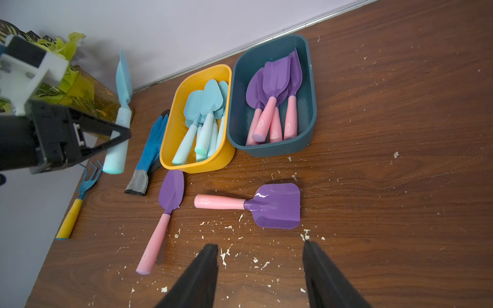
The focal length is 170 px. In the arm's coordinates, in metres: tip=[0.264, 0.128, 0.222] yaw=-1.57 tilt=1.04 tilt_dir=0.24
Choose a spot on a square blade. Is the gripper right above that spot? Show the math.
Square blade: at (275, 207)
Spot straight below the gripper: (306, 260)
Gap right in the picture ~ -0.039 m
Gap up in the picture ~ 0.075 m
Picture right, in the arm's axes = (cos(yaw), sin(yaw)) = (cos(-1.57), sin(-1.57)) = (0.001, -1.000)
Picture up, in the arm's axes = (-sin(yaw), cos(yaw)) = (1.000, 0.001)
Move = gap right * picture right + gap up * picture up = -0.039 * (0.001, -1.000) + 0.075 * (1.000, 0.001) = (0.075, 0.039) m
New position = tip + move = (0.264, 0.128) + (0.075, 0.039) = (0.339, 0.167) m
Distance to move = sqrt(0.075**2 + 0.039**2) = 0.085 m
Lined up (within 0.02 m)? 0.085 >= 0.02, so no
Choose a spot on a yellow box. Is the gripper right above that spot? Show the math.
Yellow box: at (171, 127)
Spot straight below the gripper: (306, 260)
Gap right in the picture ~ -0.271 m
Gap up in the picture ~ 0.257 m
Picture right, in the arm's axes = (cos(yaw), sin(yaw)) = (cos(-1.57), sin(-1.57)) = (0.001, -1.000)
Picture up, in the arm's axes = (-sin(yaw), cos(yaw)) = (1.000, 0.001)
Move = gap right * picture right + gap up * picture up = -0.271 * (0.001, -1.000) + 0.257 * (1.000, 0.001) = (0.257, 0.271) m
New position = tip + move = (0.264, 0.128) + (0.257, 0.271) = (0.521, 0.399) m
Distance to move = sqrt(0.257**2 + 0.271**2) = 0.373 m
Lined up (within 0.02 m)? 0.373 >= 0.02, so no
